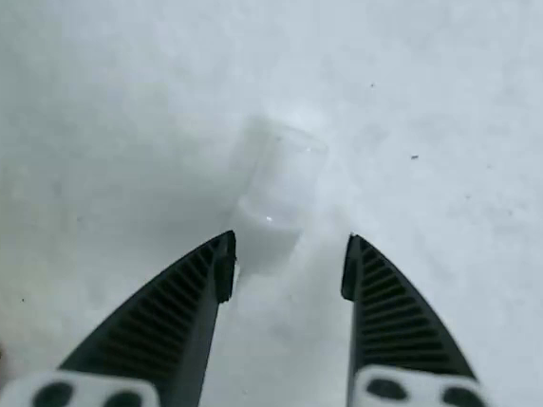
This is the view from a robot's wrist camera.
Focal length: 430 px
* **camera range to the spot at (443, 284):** 152 millimetres
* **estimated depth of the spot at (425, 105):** 129 millimetres
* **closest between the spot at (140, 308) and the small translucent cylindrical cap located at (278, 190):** the spot at (140, 308)
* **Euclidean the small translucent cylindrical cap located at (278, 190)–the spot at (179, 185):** 33 millimetres
